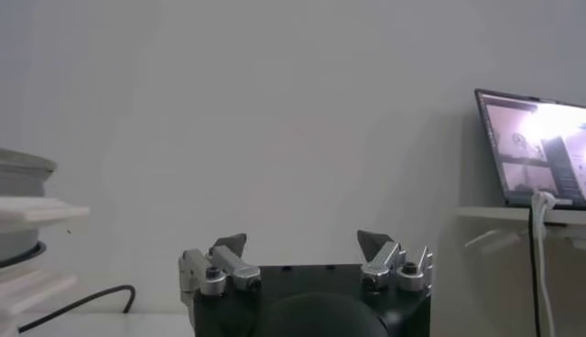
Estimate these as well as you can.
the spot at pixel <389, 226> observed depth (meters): 0.63
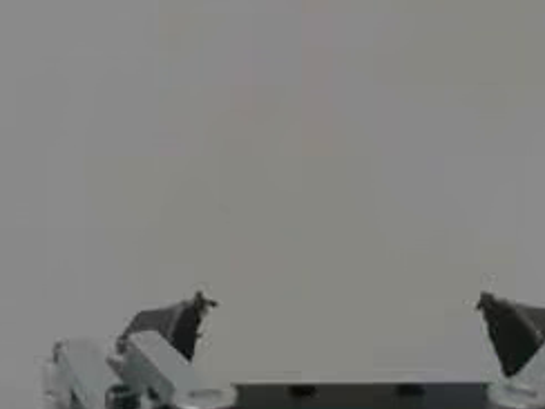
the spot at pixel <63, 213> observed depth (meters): 0.63
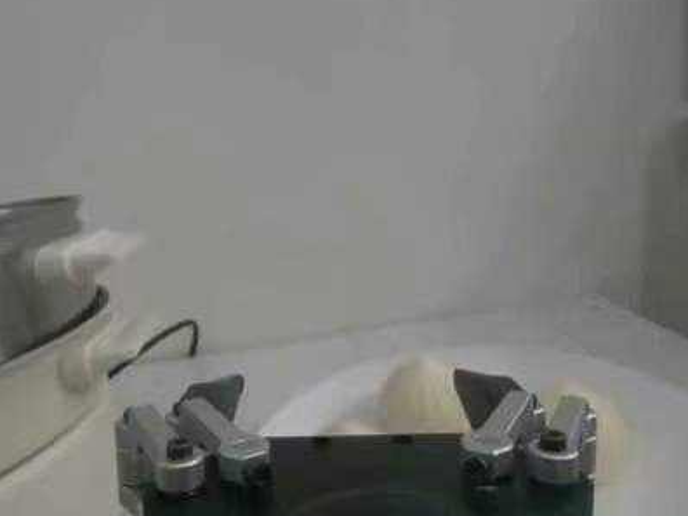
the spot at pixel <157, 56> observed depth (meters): 0.63
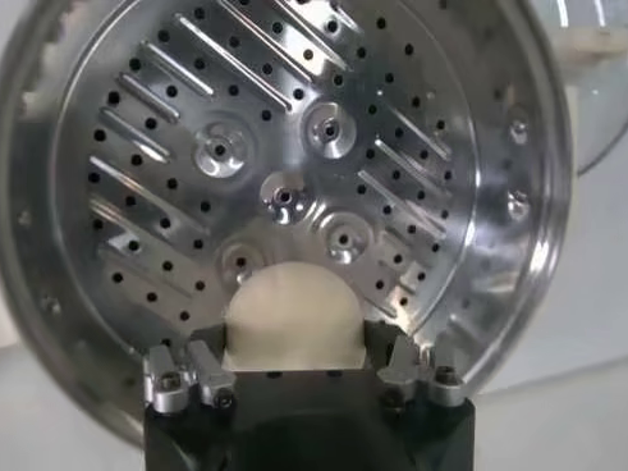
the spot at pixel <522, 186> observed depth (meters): 0.27
